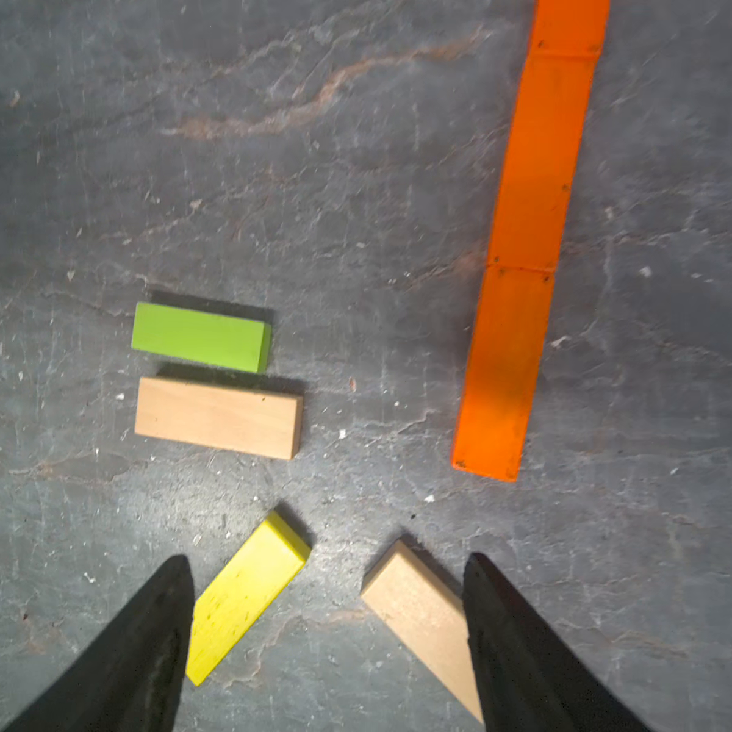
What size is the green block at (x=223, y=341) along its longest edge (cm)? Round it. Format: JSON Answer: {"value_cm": 8}
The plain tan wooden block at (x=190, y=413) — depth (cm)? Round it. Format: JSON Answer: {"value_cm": 22}
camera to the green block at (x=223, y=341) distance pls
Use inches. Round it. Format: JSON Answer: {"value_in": 9}
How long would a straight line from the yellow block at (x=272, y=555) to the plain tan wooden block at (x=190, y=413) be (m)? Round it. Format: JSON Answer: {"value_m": 0.08}
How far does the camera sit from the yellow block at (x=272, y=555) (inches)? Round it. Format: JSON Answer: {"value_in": 8}
